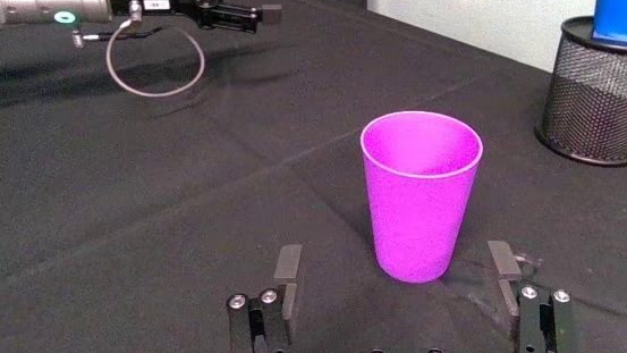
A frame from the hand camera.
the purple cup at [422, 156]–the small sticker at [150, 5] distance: 0.290 metres
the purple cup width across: 0.051 metres
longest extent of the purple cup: 0.096 metres
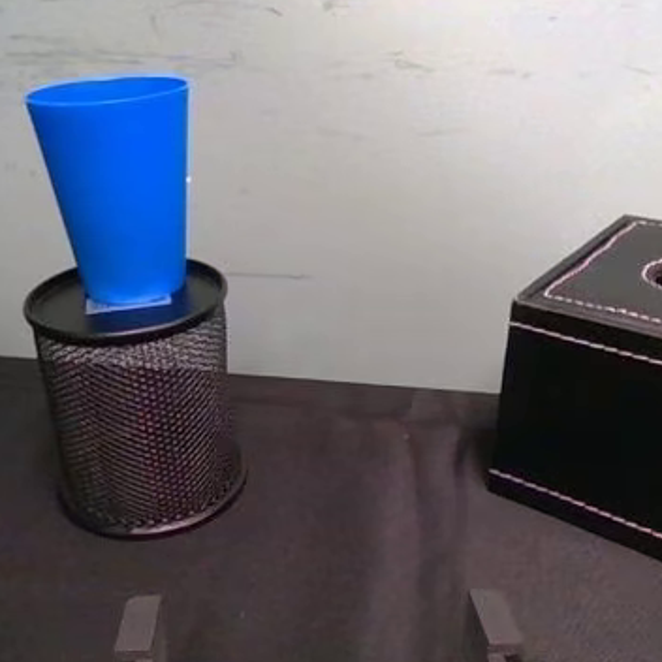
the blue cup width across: 0.049 metres
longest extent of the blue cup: 0.095 metres
